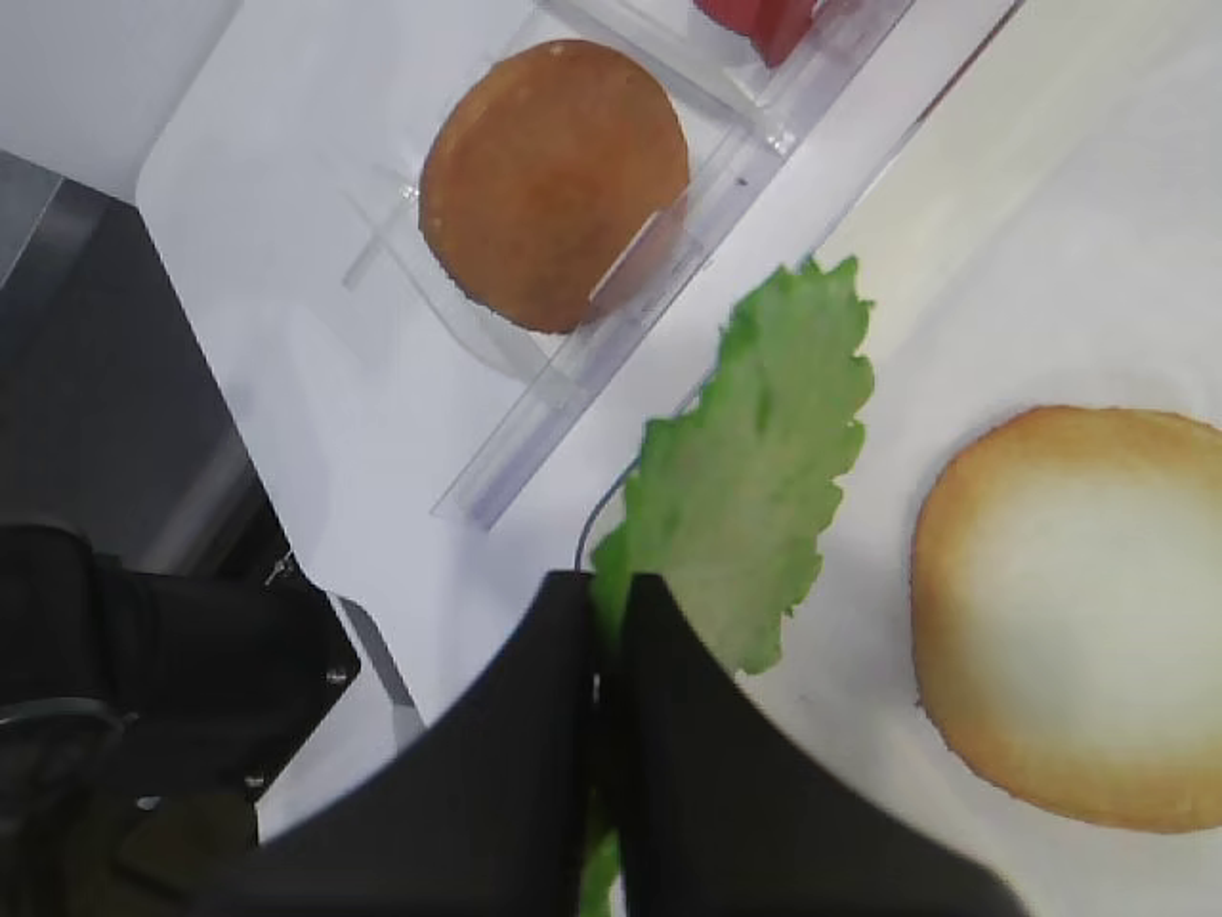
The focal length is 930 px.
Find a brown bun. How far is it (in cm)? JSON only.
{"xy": [554, 161], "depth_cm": 29.7}
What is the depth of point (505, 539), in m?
0.37
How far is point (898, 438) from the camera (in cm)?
27.4
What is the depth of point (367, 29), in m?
0.53
